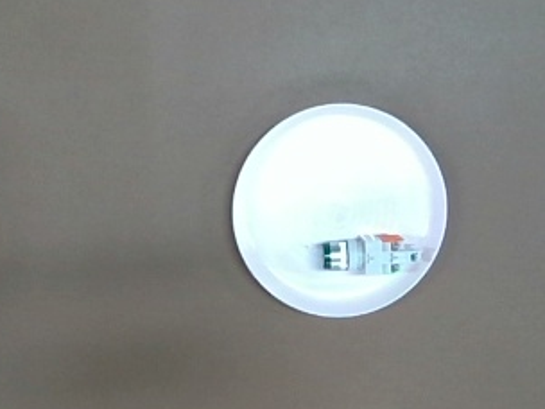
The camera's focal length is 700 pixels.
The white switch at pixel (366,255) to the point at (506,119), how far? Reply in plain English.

Approximately 172 millimeters.

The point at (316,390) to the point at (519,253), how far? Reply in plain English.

Approximately 219 millimeters.

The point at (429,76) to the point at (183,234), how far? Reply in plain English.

Approximately 253 millimeters.

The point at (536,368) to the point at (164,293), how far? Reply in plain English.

Approximately 347 millimeters.

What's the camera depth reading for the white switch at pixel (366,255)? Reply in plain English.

Depth: 589 millimeters.

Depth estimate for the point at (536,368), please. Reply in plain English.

The point at (536,368) sits about 638 millimeters away.

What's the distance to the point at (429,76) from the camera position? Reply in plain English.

I'd estimate 610 millimeters.

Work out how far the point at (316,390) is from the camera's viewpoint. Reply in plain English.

Looks like 632 millimeters.

